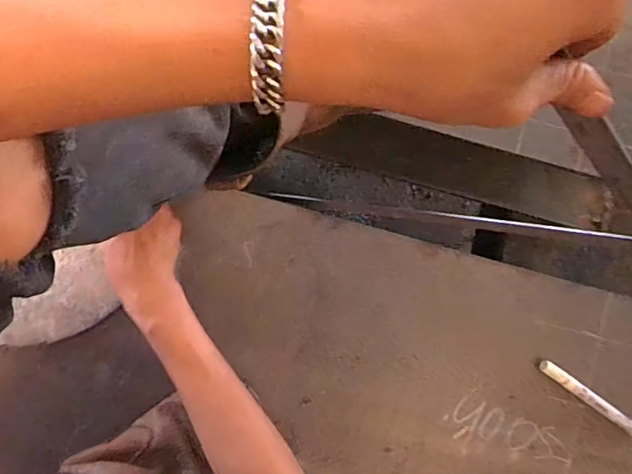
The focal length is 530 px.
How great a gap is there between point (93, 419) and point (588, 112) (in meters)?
0.56

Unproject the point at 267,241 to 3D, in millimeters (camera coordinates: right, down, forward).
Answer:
(-56, 5, 612)

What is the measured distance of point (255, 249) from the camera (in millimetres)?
610

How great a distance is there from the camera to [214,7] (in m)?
0.16

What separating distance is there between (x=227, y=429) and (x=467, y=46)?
40.0 cm

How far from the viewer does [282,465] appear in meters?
0.47

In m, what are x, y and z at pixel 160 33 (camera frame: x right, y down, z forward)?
(-0.046, -0.061, 0.156)

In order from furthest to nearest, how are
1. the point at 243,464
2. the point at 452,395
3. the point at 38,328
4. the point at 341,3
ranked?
the point at 452,395, the point at 38,328, the point at 243,464, the point at 341,3

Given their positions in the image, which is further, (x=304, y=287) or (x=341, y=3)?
(x=304, y=287)

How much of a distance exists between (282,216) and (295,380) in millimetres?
190

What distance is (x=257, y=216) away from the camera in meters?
0.61

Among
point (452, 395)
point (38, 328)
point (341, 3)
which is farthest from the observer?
point (452, 395)

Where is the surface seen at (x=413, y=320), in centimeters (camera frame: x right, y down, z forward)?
(11.2, 9.8, 63.1)

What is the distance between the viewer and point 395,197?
4.009 ft

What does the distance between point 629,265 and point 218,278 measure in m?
0.91

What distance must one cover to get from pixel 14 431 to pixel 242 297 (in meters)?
0.28

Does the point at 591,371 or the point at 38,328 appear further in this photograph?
the point at 591,371

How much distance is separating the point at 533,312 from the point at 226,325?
355mm

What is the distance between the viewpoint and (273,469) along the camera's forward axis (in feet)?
1.52

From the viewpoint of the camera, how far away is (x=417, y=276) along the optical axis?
628 mm

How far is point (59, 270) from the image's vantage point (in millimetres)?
574

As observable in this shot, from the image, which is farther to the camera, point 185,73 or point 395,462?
point 395,462

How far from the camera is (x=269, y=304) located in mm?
616
